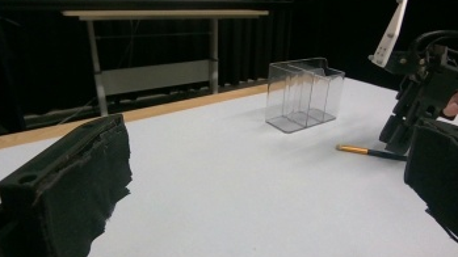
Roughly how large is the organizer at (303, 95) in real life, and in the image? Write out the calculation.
Real span ≈ 12.7 cm
Opposite edges: (305, 59), (305, 129)
Apparent span = 129 − 59 = 70 px
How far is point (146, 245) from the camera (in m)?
0.245
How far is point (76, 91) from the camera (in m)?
2.009
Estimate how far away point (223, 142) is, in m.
0.424
